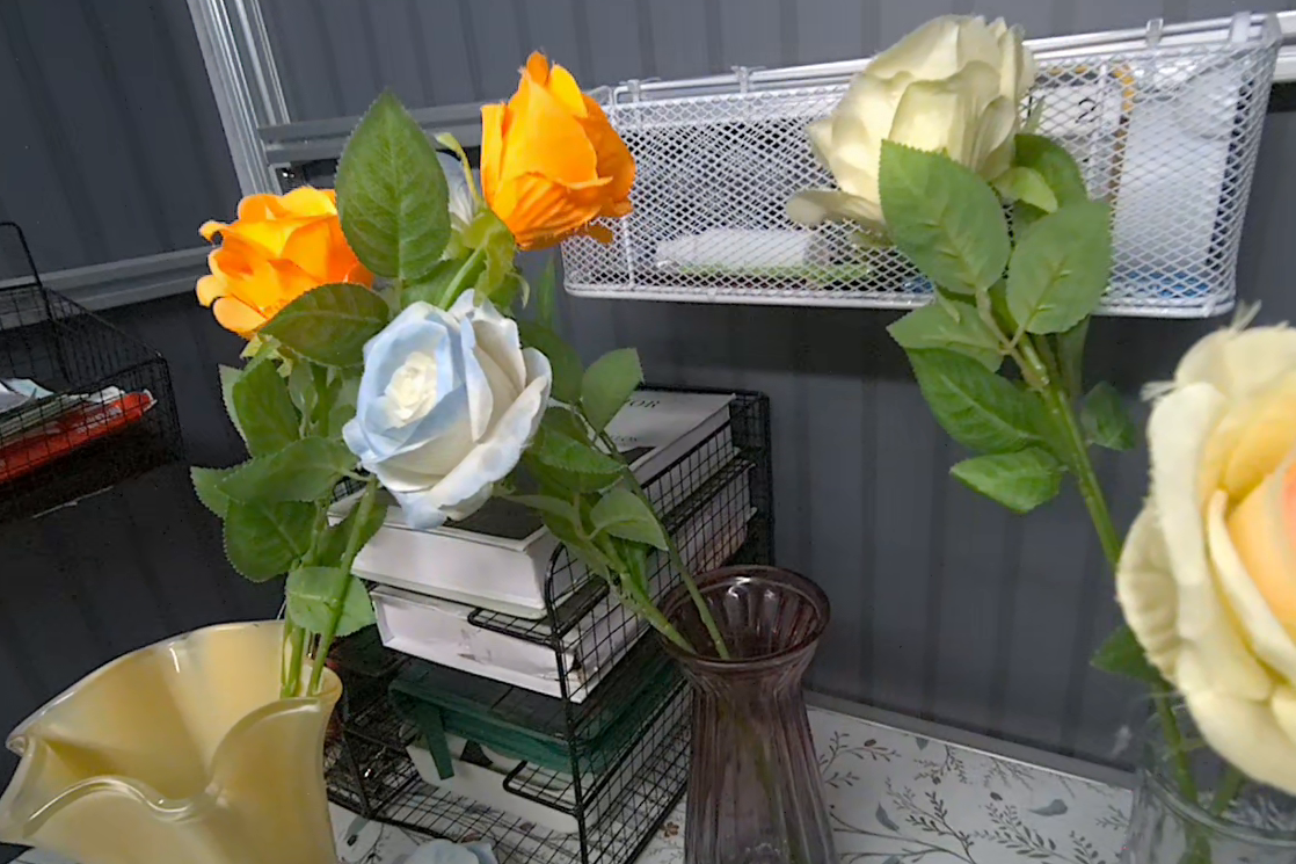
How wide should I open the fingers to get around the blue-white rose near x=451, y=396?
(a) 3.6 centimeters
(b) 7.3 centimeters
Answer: b
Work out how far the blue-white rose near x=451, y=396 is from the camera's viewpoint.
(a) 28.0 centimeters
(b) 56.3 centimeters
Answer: a
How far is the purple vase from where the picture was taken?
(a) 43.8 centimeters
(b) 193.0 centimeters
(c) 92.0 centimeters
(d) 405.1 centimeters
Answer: a
